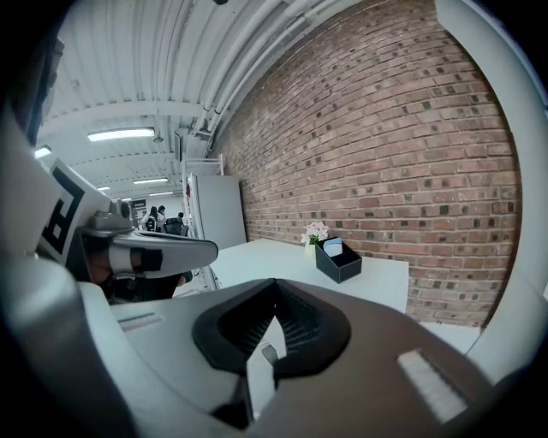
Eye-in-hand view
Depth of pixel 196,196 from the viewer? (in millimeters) 1164
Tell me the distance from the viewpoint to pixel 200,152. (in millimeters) 2470
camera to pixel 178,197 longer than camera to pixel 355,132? yep
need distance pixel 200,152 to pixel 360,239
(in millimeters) 3219
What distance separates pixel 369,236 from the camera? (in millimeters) 576
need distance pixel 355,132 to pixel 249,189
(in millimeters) 1137
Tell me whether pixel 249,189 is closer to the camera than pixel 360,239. nope
